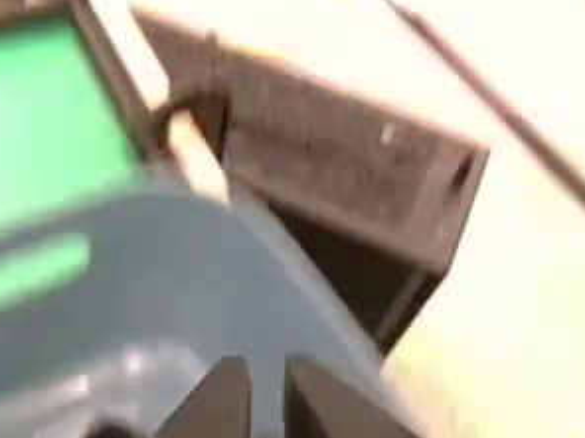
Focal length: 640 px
Seen from the camera, the surface at (453, 302) lies at a depth of 1486 mm.
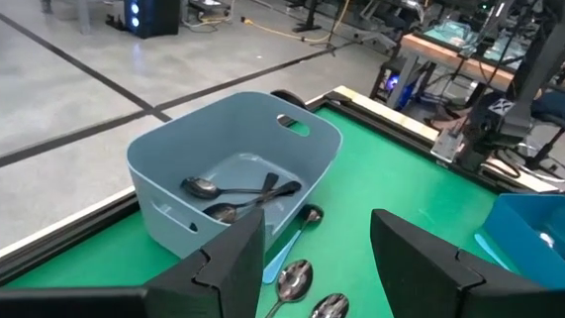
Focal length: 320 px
Seen from the camera, the surface at (445, 213) lies at a depth of 571 mm.
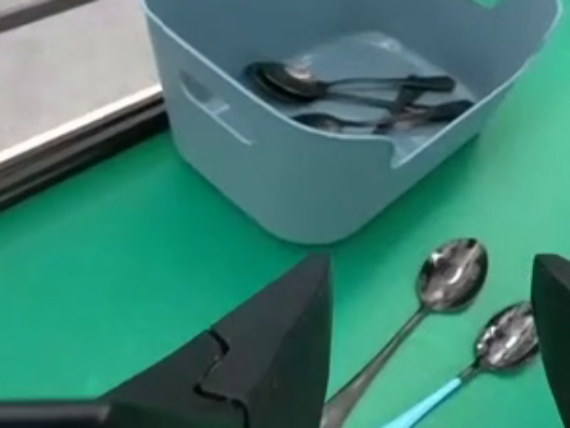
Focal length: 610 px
Seen from the camera, the surface at (167, 73) lies at a depth of 355 mm.
